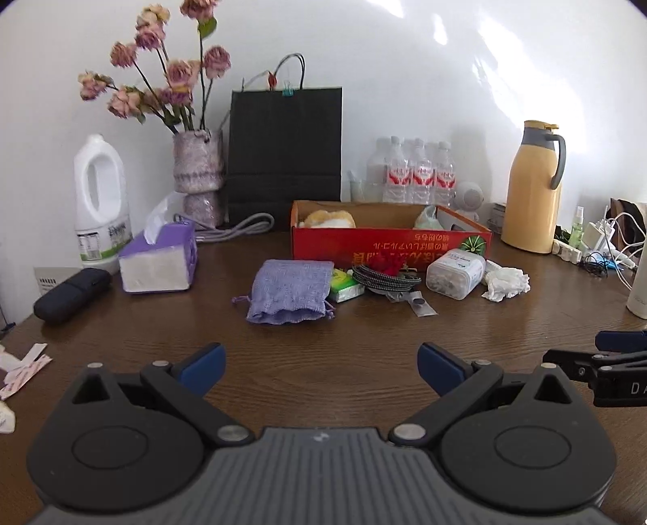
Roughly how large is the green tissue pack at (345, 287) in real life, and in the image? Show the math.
Real span ≈ 4.5 cm
Edge pixels: (330, 284), (364, 291)
Span in pixels = √((364 - 330)² + (291 - 284)²) = 35 px
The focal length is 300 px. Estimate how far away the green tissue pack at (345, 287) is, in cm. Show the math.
Depth = focal length · real span / span in pixels = 300 · 4.5 / 35 = 38.6 cm
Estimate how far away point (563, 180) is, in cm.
71.9
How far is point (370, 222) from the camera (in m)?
0.64
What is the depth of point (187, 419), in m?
0.06
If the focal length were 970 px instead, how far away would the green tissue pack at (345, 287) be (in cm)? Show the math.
Depth = focal length · real span / span in pixels = 970 · 4.5 / 35 = 124.7 cm
